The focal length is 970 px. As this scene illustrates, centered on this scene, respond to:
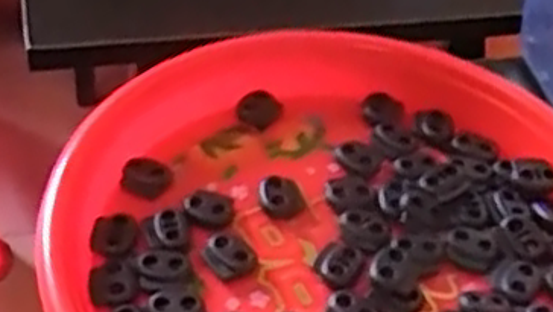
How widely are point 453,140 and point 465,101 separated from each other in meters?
0.028

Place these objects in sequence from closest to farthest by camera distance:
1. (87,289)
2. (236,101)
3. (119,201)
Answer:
1. (87,289)
2. (119,201)
3. (236,101)

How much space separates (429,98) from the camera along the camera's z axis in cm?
48.2

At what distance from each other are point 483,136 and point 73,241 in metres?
0.202

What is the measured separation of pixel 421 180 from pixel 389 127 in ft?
0.129

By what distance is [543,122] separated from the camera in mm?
461

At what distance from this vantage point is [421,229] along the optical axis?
0.417 meters

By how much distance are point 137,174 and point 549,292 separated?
180 millimetres

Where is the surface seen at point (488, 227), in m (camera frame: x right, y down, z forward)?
(0.091, 0.031, 0.423)

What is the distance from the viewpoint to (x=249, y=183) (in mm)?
433

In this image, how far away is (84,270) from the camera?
38.4 centimetres

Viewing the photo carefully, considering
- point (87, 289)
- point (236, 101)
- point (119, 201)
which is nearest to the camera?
point (87, 289)

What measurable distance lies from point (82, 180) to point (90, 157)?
0.036 ft

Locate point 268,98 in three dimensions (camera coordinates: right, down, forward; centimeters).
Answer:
(-0.4, -2.8, 46.8)

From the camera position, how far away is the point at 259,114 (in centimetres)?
46.1

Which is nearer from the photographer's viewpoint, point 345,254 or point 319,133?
point 345,254

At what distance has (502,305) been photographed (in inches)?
15.34

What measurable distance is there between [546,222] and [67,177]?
8.13 inches

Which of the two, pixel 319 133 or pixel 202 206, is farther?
pixel 319 133

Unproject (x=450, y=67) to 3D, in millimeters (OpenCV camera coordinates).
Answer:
(85, -43, 480)

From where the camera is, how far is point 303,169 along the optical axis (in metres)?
0.442

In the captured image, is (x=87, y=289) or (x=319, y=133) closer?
(x=87, y=289)

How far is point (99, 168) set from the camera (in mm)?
409
